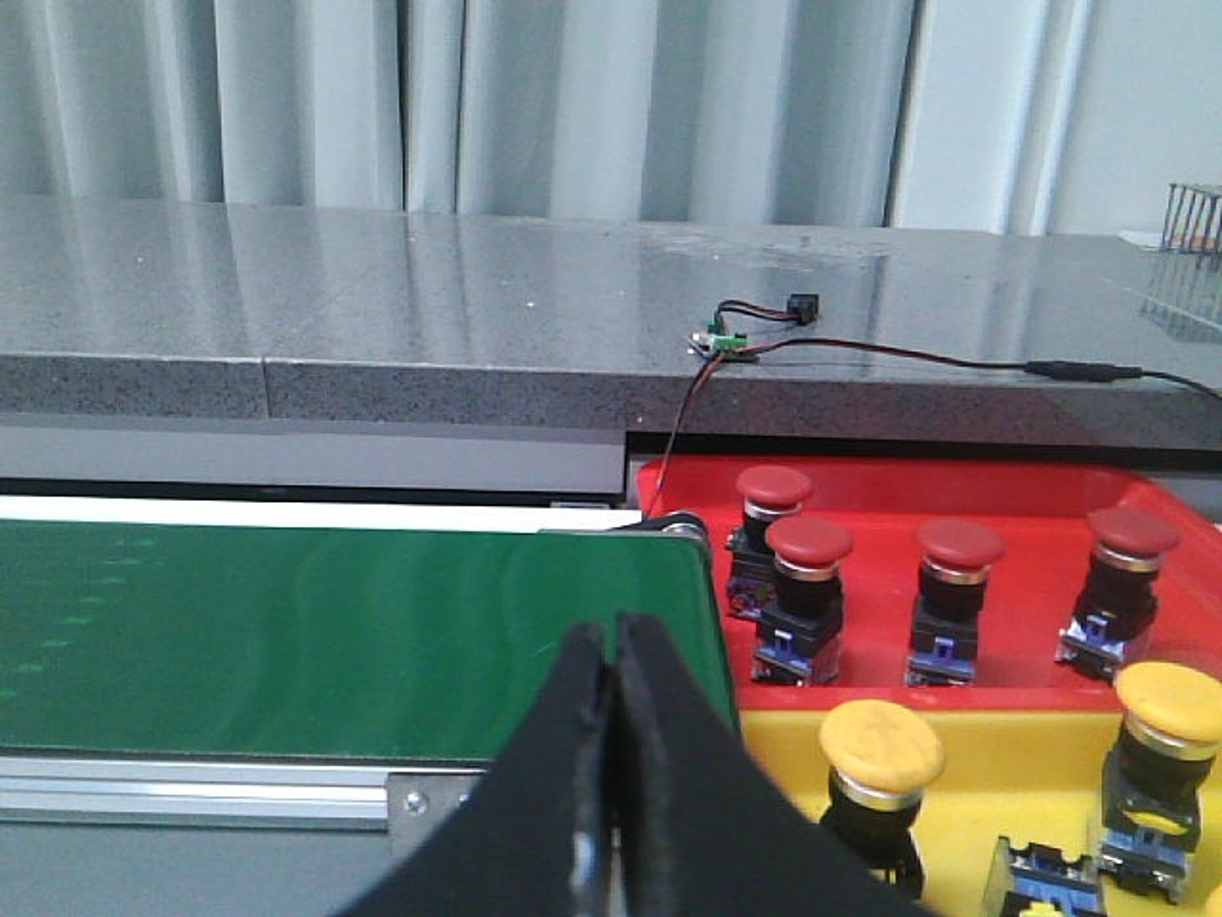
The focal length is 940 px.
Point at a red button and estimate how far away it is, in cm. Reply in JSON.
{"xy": [957, 543], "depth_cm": 40.9}
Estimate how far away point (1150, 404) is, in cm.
57.5
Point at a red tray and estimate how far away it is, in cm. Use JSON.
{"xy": [1037, 505], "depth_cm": 61.0}
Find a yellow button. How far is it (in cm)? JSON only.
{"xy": [875, 740], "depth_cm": 29.2}
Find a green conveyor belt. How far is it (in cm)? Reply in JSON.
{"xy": [155, 640], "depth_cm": 34.4}
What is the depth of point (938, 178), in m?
1.127
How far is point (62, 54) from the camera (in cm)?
107.6
